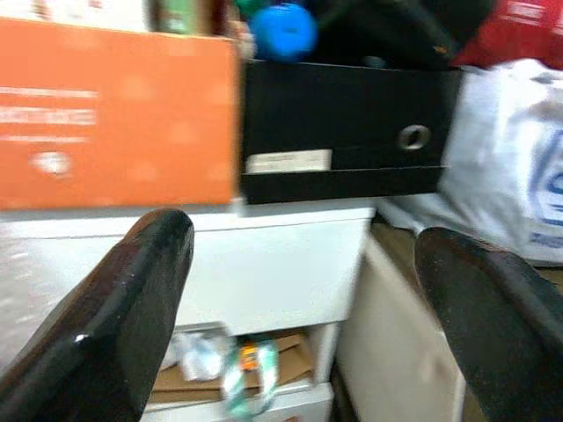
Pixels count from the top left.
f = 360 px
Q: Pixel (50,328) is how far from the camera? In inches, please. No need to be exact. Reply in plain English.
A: About 2 inches.
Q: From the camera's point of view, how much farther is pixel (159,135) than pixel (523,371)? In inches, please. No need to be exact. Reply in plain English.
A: It's 9 inches farther away.
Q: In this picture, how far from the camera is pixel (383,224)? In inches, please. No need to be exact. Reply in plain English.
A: I'd say 18 inches.
